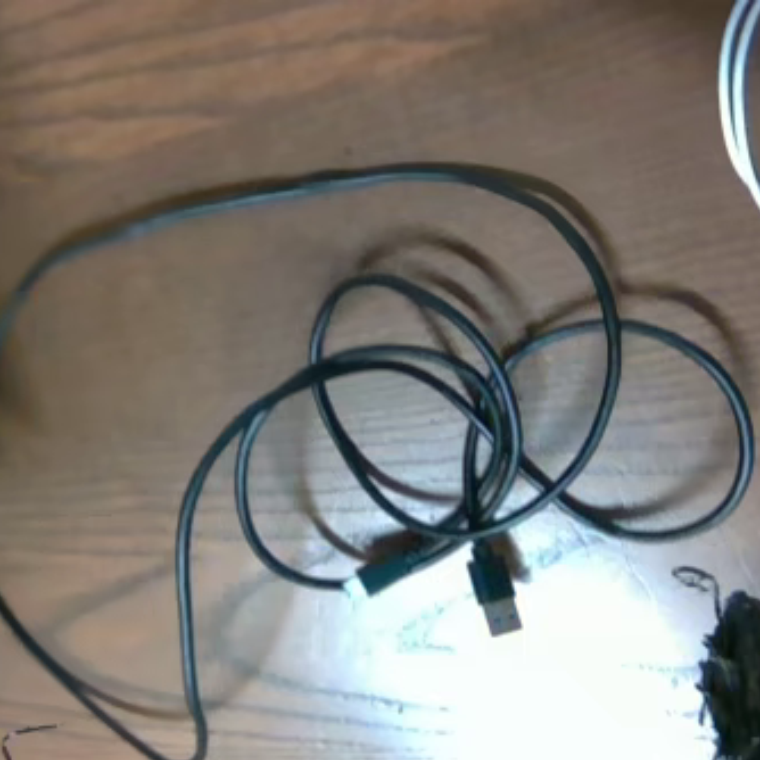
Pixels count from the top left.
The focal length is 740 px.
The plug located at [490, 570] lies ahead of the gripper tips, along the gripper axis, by 165 millimetres.
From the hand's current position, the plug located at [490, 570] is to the right.
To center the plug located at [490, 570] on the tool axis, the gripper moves 64 millimetres to the right and 107 millimetres down.
